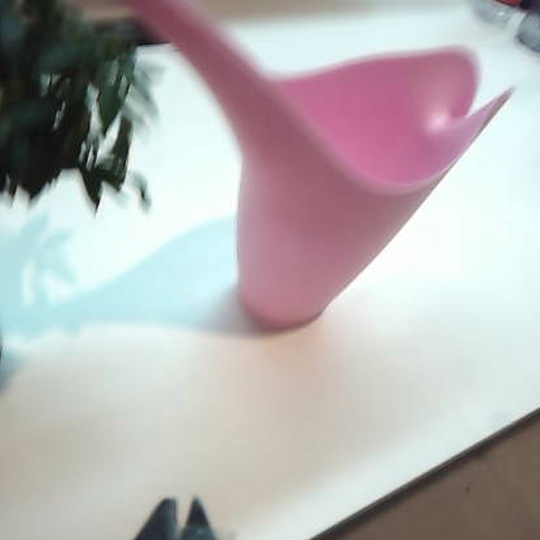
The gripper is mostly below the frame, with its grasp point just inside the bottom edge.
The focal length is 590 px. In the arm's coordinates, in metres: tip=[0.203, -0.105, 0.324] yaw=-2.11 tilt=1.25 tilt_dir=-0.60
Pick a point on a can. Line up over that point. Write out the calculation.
Can: pixel (334, 192)
Where the gripper would land: below the image
Gap right in the image ≈ 0.086 m
Gap up in the image ≈ 0.248 m
Image right, in the arm's axes = (cos(yaw), sin(yaw)) = (cos(-2.11), sin(-2.11)) = (-0.513, -0.858)
Image up, in the arm's axes = (-sin(yaw), cos(yaw)) = (0.858, -0.513)
Move = gap right × image right + gap up × image up = 0.086 × (-0.513, -0.858) + 0.248 × (0.858, -0.513) = (0.169, -0.201) m
Goal = tip + move = (0.203, -0.105) + (0.169, -0.201) = (0.372, -0.306) m
Distance to move = √(0.169² + (-0.201)²) = 0.263 m
Lined up before the move (within 0.02 m)? 0.263 ≥ 0.02, so no
